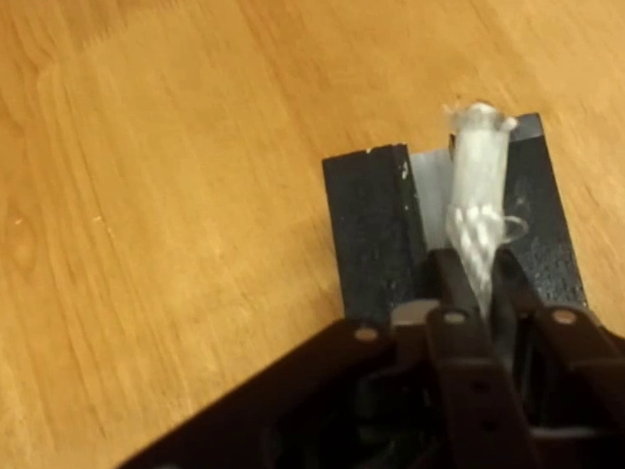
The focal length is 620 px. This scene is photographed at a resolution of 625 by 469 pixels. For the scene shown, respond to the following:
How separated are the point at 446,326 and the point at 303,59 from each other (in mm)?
173

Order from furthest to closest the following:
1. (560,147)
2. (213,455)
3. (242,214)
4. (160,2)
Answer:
(160,2)
(242,214)
(560,147)
(213,455)

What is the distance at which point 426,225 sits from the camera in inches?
7.14

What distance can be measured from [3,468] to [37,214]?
0.101m

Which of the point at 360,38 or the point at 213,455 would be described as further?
the point at 360,38

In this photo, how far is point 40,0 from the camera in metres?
0.302

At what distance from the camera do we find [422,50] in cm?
25.5

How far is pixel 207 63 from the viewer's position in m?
0.275

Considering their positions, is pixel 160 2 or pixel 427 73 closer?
pixel 427 73

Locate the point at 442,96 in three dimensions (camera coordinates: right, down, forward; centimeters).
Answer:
(5.3, -5.6, 24.9)

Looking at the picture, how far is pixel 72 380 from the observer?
0.254m

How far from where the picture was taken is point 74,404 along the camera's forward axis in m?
0.252

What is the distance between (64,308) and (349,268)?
0.139 metres

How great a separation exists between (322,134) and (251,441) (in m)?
0.179

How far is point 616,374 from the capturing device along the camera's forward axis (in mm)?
97

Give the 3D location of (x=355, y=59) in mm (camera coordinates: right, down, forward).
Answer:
(18, -74, 261)

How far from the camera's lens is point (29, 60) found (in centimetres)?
29.6

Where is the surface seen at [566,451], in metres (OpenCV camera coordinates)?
(0.038, 0.032, 0.090)

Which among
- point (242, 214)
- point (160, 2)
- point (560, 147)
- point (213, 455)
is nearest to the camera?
point (213, 455)

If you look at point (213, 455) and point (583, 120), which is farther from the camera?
point (583, 120)

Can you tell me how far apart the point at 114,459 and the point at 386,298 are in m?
0.134

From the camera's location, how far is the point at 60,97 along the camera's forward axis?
0.287 m

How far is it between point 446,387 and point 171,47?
0.229 meters
